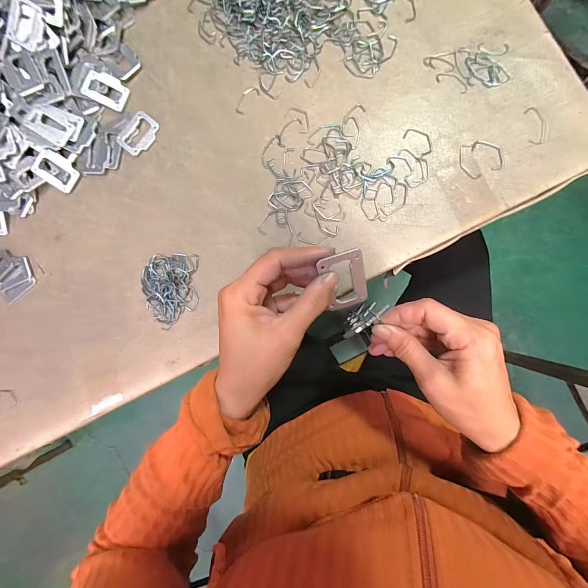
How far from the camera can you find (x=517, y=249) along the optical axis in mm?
1119

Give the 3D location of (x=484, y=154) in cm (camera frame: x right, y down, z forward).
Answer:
(21.5, -15.8, 33.5)

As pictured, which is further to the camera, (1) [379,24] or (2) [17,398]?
(2) [17,398]

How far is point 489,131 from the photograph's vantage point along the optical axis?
1.106 feet

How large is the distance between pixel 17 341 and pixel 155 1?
1.626 ft

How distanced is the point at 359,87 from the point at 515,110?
0.177 m

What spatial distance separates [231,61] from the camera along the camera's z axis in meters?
0.378

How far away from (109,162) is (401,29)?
396mm

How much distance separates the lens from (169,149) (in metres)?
0.385

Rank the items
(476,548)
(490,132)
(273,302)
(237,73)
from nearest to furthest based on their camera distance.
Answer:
1. (476,548)
2. (273,302)
3. (490,132)
4. (237,73)

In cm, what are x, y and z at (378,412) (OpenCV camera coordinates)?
(9.0, 12.6, 31.6)

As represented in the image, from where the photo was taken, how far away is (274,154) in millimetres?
366

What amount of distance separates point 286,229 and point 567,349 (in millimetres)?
1227

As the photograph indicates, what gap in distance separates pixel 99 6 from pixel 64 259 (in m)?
0.335

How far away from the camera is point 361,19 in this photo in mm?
358

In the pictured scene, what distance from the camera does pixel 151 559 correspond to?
235 millimetres

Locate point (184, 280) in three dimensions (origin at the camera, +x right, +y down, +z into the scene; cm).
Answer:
(-13.6, -1.7, 36.9)

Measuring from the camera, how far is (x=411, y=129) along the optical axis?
34.7 centimetres

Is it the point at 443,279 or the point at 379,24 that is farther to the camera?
the point at 443,279

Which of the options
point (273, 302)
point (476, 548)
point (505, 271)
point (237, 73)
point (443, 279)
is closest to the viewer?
point (476, 548)

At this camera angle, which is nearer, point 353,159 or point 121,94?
point 353,159

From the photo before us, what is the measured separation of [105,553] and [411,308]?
0.309 m

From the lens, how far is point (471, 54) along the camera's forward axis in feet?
1.123
